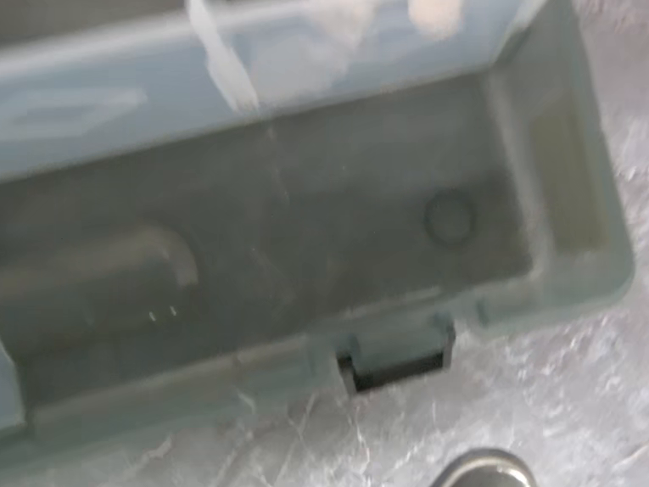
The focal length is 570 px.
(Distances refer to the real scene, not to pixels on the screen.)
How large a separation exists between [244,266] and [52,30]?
77 millimetres

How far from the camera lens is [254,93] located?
0.143 metres

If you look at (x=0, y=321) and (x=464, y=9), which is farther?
(x=0, y=321)

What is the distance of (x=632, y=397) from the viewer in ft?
0.508

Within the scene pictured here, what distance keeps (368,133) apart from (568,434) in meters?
0.100

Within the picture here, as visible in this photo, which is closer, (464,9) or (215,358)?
(464,9)

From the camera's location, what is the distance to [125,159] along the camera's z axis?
0.164 metres

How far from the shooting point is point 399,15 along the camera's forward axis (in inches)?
4.58

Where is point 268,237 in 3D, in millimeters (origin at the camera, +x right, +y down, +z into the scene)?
(-14, -1, 161)

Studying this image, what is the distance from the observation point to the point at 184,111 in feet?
0.478

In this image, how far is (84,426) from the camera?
15.9 cm

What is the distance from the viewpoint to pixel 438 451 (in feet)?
0.512

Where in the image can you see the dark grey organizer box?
(607, 204)

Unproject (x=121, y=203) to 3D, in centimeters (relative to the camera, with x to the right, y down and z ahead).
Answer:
(-5.2, -1.0, 16.3)

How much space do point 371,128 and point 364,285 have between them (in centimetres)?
4.1

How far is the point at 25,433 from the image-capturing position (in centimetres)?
15.5

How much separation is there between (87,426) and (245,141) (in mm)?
81
